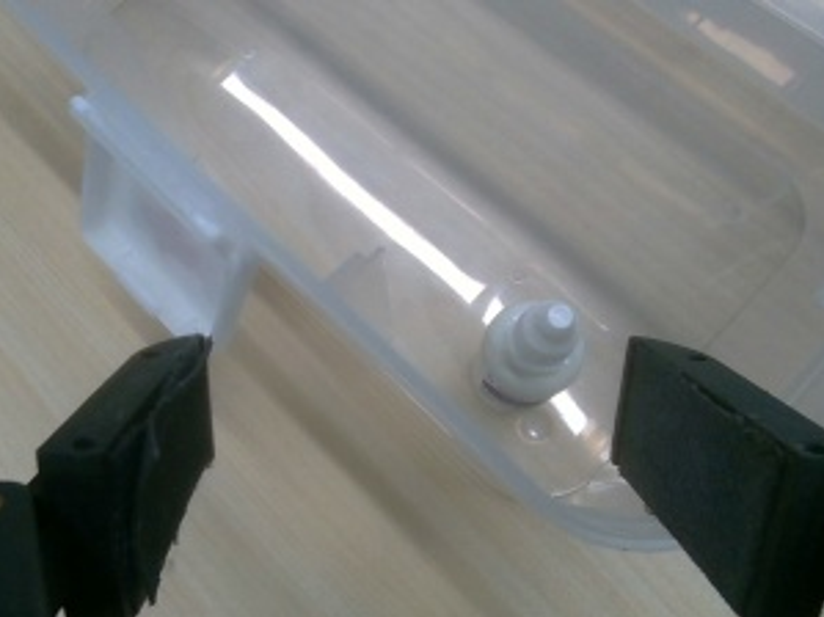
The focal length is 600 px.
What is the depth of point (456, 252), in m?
0.249
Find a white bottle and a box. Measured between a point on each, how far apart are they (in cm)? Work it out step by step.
White bottle: at (536, 348), depth ≈ 16.3 cm
Box: at (657, 161), depth ≈ 25.1 cm
Offset in the image plane ≈ 10.9 cm
Depth offset = 25.1 - 16.3 = 8.8 cm
Straight-line distance = √(offset in the image plane² + depth offset²) = √(10.9² + 8.8²) = 14.0 cm
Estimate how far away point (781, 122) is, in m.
0.250
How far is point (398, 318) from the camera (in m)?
0.245
